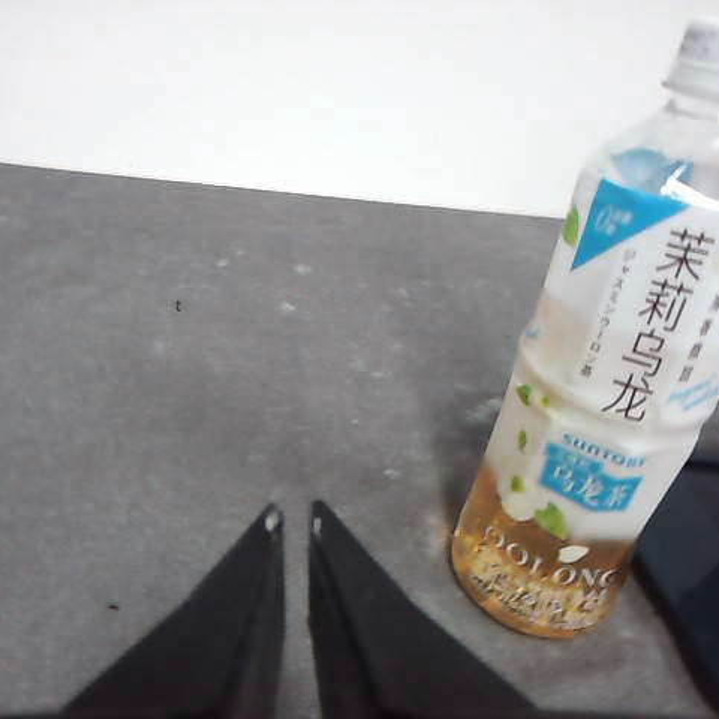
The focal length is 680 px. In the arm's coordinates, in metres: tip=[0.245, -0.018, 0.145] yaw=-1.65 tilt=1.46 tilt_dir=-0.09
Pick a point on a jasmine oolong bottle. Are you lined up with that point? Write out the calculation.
Jasmine oolong bottle: pixel (623, 345)
Going straight down, the gripper lands: below the picture
Gap right in the picture ~ 0.096 m
Gap up in the picture ~ 0.086 m
Picture right, in the arm's axes = (cos(yaw), sin(yaw)) = (cos(-1.65), sin(-1.65)) = (-0.079, -0.997)
Picture up, in the arm's axes = (-sin(yaw), cos(yaw)) = (0.997, -0.079)
Move = gap right * picture right + gap up * picture up = 0.096 * (-0.079, -0.997) + 0.086 * (0.997, -0.079) = (0.078, -0.103) m
Goal = tip + move = (0.245, -0.018) + (0.078, -0.103) = (0.323, -0.121) m
Distance to move = sqrt(0.078**2 + (-0.103)**2) = 0.129 m
Lined up (within 0.02 m)? 0.129 >= 0.02, so no
